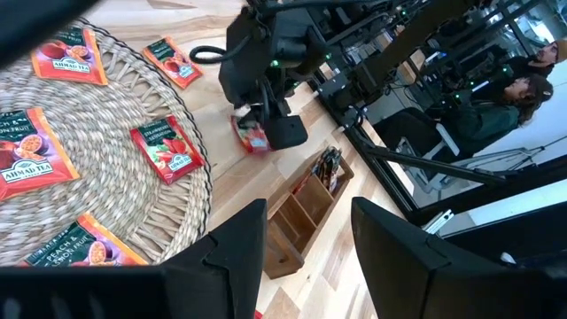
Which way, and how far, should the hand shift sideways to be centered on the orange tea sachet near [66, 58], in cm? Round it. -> Left: 25 cm
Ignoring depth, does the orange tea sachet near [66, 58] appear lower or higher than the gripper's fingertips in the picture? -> Higher
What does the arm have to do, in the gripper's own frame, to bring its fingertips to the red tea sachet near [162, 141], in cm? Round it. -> Left: 16 cm, down: 4 cm, forward: 23 cm
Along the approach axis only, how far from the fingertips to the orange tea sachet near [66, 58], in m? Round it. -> 0.23 m
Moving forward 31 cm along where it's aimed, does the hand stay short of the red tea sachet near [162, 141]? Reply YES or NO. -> NO
